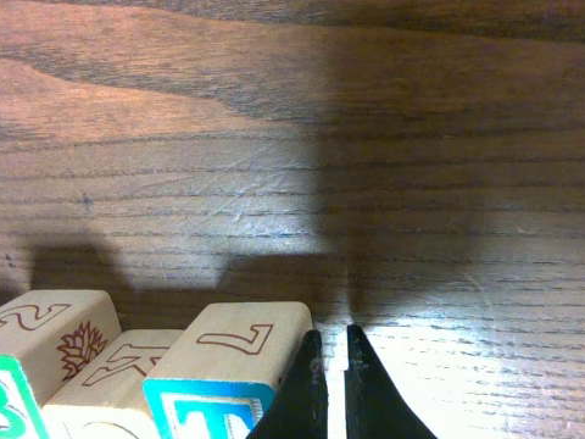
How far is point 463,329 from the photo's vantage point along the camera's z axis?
94mm

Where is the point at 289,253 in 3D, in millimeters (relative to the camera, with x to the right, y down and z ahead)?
(-1, 8, 100)

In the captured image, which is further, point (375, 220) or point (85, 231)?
point (85, 231)

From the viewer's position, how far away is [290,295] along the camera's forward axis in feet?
0.341

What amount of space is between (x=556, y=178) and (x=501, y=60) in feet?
0.088

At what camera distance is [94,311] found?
114mm

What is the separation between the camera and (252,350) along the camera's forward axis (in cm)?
8.7

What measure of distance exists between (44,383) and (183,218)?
1.97 inches

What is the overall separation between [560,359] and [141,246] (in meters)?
0.110

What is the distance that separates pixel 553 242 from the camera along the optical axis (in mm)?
82

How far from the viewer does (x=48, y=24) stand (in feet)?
0.320

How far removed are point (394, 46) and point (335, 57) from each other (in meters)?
0.012

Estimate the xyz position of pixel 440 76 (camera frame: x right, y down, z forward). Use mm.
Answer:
(30, -29, 78)

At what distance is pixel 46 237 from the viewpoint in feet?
0.393

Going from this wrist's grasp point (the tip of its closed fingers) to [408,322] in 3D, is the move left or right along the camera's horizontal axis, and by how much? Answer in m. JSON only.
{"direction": "right", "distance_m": 0.022}

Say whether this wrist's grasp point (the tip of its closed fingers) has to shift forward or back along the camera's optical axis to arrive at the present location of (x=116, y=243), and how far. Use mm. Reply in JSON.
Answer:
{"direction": "forward", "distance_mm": 19}

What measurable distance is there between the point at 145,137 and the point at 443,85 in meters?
0.071

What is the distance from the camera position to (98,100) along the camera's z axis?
101 mm

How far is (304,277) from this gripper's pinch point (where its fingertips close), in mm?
21

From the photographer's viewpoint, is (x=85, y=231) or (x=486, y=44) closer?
(x=486, y=44)

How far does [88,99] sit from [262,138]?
4.6 cm

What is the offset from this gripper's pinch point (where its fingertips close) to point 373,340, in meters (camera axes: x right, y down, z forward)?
(0.014, -0.003, 0.007)

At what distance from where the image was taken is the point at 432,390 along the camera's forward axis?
0.102 metres

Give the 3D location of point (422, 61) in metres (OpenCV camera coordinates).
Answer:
(0.026, -0.032, 0.078)

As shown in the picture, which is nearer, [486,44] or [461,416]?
[486,44]
